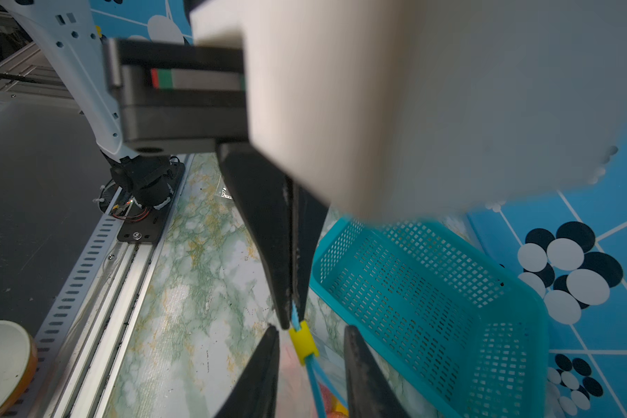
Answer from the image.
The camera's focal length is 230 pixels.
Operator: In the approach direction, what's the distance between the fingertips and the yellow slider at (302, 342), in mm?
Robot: 7 millimetres
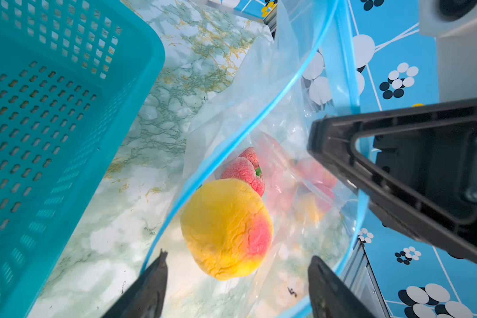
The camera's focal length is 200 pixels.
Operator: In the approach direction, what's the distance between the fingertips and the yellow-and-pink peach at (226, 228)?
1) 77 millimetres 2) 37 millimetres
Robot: 2)
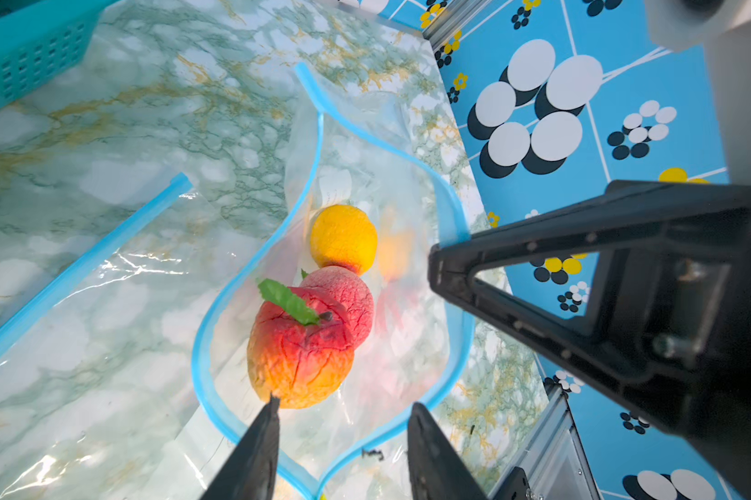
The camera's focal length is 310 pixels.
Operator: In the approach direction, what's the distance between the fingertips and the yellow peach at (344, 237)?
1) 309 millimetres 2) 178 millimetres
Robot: 2)
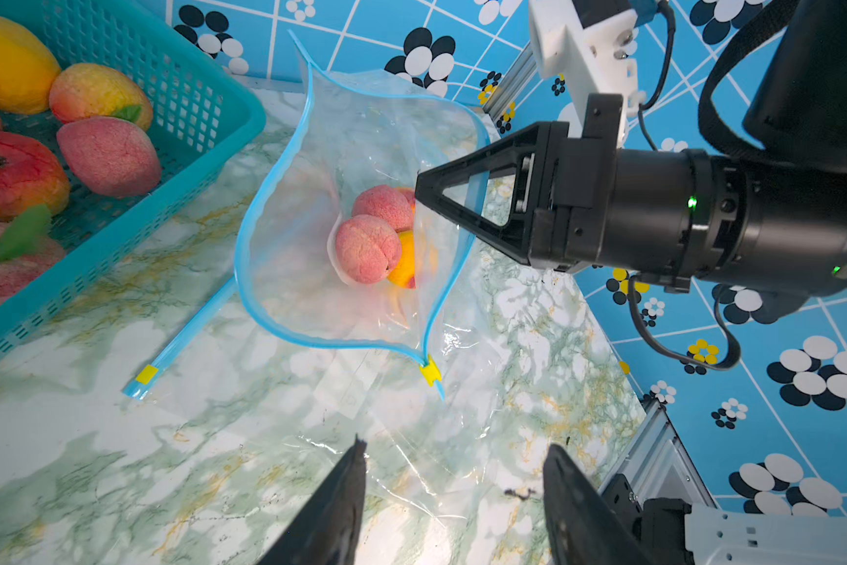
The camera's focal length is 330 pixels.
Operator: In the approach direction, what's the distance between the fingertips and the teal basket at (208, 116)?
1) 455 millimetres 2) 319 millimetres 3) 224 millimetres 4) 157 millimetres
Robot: 2)
